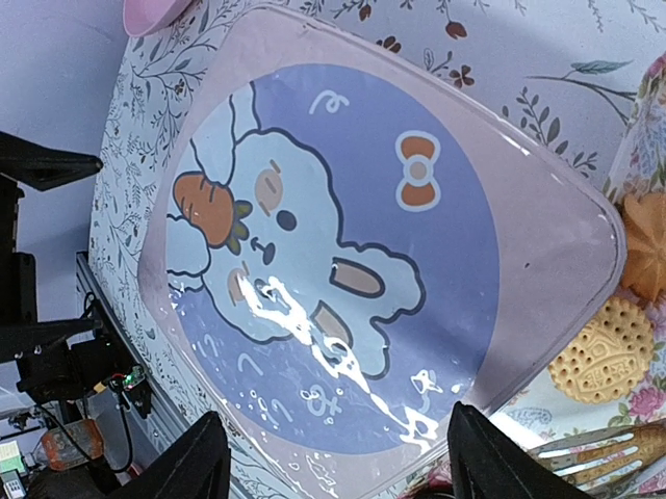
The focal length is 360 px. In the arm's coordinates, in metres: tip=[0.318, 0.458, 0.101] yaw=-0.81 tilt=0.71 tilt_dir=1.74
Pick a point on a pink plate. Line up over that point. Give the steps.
Pink plate: at (144, 16)
Where the gripper would land: (389, 387)
Gap right in the picture ≈ -0.312 m
Gap up in the picture ≈ 0.310 m
Picture right, in the arm's axes = (cos(yaw), sin(yaw)) = (cos(-0.81), sin(-0.81)) = (0.689, -0.724)
Picture up, in the arm's axes = (-sin(yaw), cos(yaw)) = (0.724, 0.689)
Move = gap right · picture right + gap up · picture up = -0.312 · (0.689, -0.724) + 0.310 · (0.724, 0.689) = (0.009, 0.439) m
Goal = tip + move = (0.318, 0.458) + (0.009, 0.439) = (0.327, 0.897) m
Distance to move = √(0.009² + 0.439²) = 0.439 m
Lined up already (within 0.02 m)? 0.439 ≥ 0.02, so no
